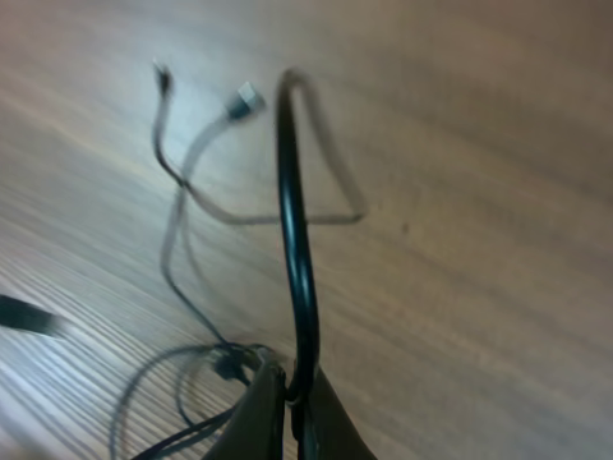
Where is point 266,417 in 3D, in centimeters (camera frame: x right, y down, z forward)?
(-0.7, 3.0, 6.6)

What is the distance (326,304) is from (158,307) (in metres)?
0.15

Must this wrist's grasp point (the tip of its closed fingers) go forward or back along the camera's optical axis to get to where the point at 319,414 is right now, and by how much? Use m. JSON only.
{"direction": "back", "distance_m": 0.028}

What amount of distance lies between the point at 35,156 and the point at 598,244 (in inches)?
19.39

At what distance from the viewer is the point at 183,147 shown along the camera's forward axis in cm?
36.8

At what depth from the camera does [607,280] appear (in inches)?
12.42

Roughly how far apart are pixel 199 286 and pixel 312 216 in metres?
0.11

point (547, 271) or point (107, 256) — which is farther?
point (107, 256)

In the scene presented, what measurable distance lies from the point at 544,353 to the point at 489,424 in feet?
0.22

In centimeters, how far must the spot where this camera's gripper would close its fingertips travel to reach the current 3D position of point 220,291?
26.6

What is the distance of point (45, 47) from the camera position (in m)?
0.40

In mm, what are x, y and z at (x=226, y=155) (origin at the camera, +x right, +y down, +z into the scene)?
(-71, -66, 362)

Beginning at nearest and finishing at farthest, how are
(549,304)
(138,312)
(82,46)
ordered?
1. (549,304)
2. (138,312)
3. (82,46)

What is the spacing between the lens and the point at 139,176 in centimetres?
37.0

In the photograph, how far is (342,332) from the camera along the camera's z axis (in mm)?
335

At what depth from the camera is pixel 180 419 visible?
34.5 cm

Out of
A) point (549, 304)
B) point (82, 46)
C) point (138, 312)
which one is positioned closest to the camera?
point (549, 304)

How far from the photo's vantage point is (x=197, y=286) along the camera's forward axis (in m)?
0.35

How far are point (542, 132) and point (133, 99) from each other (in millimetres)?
353

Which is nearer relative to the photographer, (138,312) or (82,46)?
(138,312)

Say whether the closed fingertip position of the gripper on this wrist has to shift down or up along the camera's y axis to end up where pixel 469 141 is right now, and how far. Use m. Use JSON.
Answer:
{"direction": "up", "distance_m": 0.106}

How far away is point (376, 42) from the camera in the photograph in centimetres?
35.5

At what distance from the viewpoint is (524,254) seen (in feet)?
1.06

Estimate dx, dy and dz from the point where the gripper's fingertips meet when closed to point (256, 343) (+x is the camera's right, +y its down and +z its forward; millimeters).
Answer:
(-39, 59, 248)

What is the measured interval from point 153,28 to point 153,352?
29.7cm

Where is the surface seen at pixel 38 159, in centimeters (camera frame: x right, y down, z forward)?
(-25.7, -6.8, 38.5)

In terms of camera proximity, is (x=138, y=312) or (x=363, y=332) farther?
(x=138, y=312)
